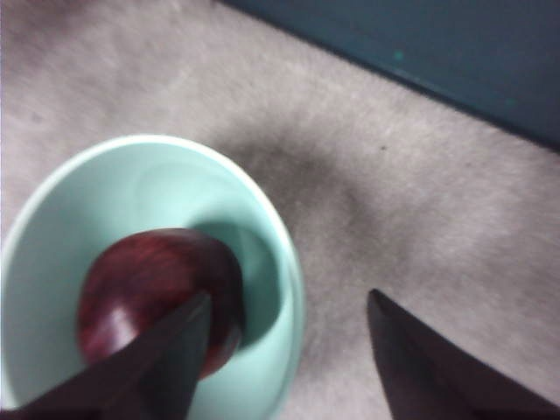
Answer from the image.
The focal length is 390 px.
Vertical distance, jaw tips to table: 5.1 cm
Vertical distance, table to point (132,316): 6.2 cm
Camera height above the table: 17.2 cm
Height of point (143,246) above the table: 5.1 cm
